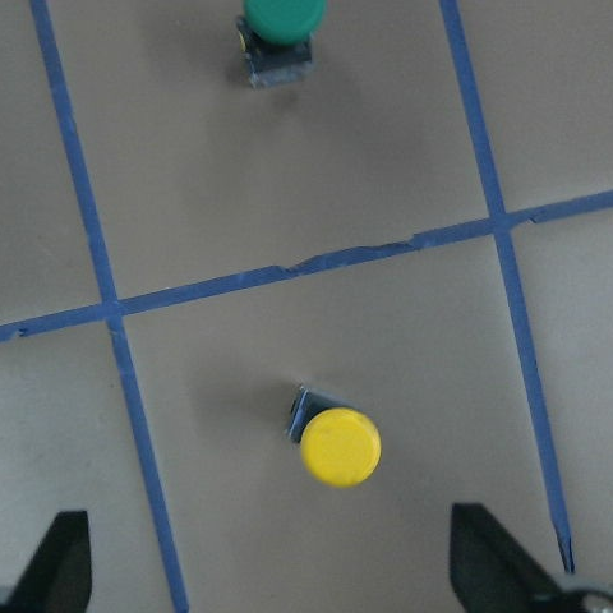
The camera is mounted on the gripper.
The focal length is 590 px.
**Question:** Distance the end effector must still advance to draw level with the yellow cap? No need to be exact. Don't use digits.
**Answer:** twelve centimetres

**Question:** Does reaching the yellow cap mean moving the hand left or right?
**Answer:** right

